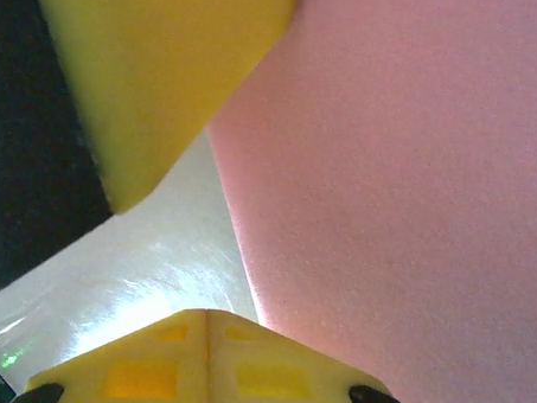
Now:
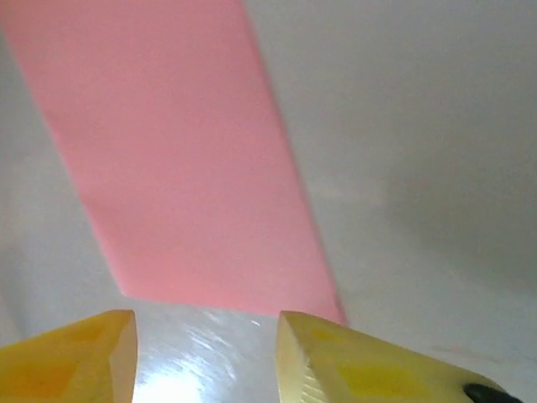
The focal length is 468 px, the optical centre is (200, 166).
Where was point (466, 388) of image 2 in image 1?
on the gripper
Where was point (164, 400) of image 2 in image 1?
out of view
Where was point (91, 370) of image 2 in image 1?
on the gripper
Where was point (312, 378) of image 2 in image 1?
on the gripper
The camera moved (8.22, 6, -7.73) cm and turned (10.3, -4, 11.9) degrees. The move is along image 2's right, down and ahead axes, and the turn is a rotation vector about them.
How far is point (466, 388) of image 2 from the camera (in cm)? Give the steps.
Match in image 1: it moves with the camera, so can't triangulate
Estimated depth ≈ 6.3 cm
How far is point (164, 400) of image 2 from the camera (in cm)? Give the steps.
Match in image 1: out of view, so can't triangulate
Estimated depth ≈ 21.9 cm
